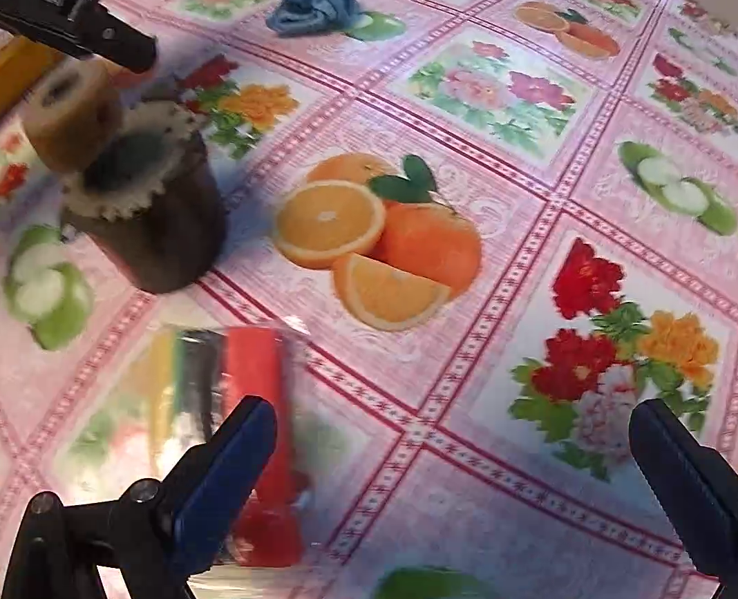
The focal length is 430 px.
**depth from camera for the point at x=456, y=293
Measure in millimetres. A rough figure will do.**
165 mm

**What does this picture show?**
It shows a gripper's view of a patterned tabletop with a few small objects on it.

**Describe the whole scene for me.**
A table is covered with a pink and white tablecloth printed with fruit and flowers. A dark container with a jagged pale rim and a clear plastic packet holding coloured strips sit on it, with a bunched blue item farther back. Dark gripper fingers reach in from the lower corners, and another black mechanical part shows at the upper left.

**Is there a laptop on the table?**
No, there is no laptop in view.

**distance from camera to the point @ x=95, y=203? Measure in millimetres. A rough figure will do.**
120 mm

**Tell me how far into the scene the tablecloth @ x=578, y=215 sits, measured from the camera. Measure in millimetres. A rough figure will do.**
181 mm

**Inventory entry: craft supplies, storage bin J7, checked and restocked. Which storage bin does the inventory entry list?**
Bin J7

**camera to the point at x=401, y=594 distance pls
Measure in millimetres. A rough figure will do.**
119 mm

